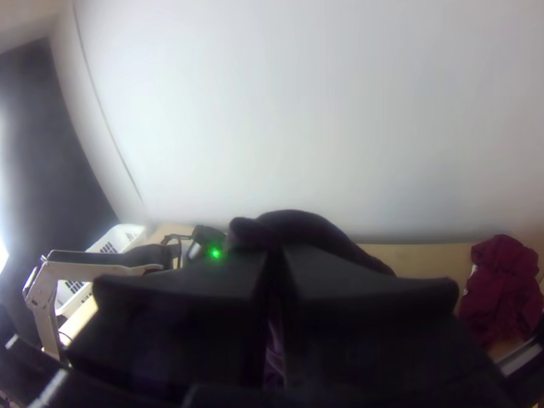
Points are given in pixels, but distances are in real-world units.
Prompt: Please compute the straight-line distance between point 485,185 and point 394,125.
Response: Somewhere around 300 millimeters.

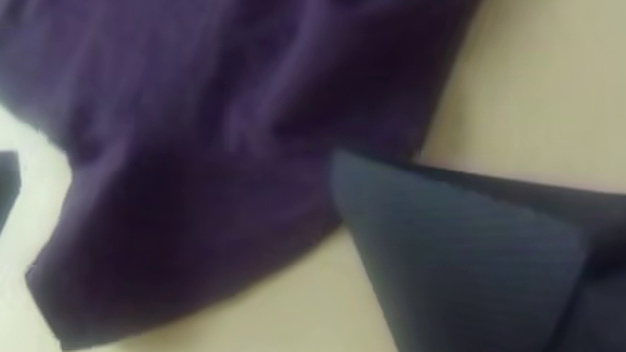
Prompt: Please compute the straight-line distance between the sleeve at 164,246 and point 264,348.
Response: Somewhere around 71 millimeters.

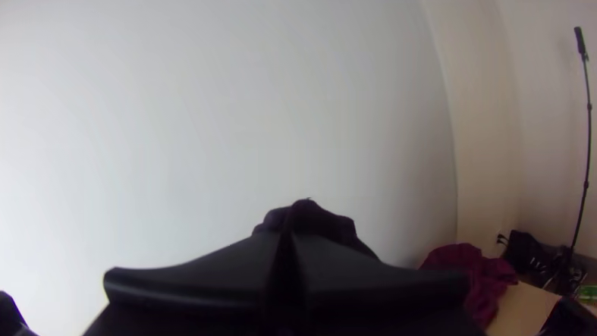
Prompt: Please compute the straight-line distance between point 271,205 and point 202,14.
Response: Somewhere around 449 millimeters.

